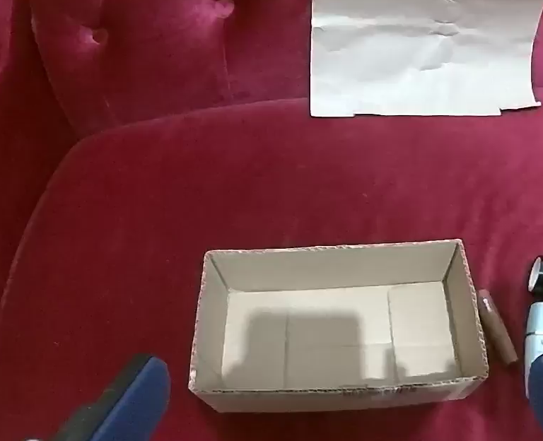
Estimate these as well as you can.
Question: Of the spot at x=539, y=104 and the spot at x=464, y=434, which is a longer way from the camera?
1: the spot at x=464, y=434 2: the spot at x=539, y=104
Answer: 2: the spot at x=539, y=104

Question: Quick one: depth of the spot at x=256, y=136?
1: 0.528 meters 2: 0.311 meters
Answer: 1: 0.528 meters

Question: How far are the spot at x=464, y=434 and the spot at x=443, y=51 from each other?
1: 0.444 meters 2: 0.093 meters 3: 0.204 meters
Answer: 1: 0.444 meters

